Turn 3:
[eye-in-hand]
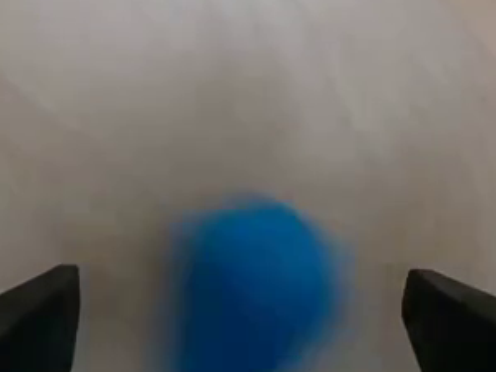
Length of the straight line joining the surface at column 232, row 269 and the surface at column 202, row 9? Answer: About 63 millimeters, straight-line.
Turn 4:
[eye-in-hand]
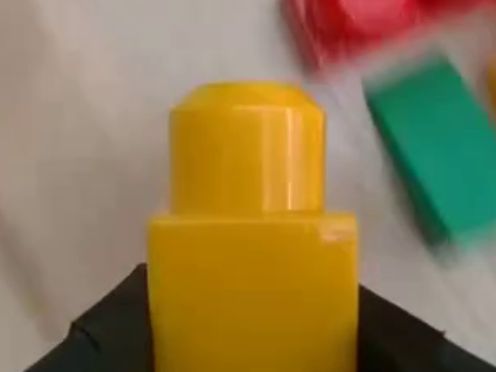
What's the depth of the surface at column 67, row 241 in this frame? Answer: Roughly 181 millimeters from the viewpoint.
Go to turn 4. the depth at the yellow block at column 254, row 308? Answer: Roughly 77 millimeters from the viewpoint.
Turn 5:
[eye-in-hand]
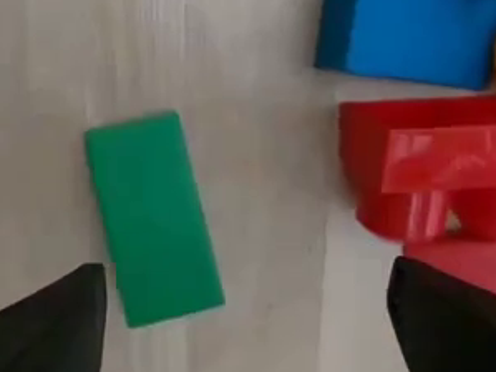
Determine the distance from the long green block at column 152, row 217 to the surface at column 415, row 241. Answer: The distance is about 80 millimeters.
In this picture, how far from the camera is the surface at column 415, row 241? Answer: Around 169 millimeters.
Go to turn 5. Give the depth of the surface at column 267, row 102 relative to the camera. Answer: About 170 millimeters.
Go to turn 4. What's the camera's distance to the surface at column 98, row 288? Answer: It's about 183 millimeters away.
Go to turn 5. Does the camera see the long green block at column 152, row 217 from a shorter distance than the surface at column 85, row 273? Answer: No
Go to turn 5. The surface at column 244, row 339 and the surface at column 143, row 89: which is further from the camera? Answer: The surface at column 244, row 339.
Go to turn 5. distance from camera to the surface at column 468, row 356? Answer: Its depth is about 81 millimeters.
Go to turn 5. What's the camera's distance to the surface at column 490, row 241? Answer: About 171 millimeters from the camera.
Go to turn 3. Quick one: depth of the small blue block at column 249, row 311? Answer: 135 millimeters or so.
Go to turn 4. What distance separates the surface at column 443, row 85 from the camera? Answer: Close to 168 millimeters.
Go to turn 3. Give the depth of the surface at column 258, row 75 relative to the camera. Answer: 130 millimeters from the camera.
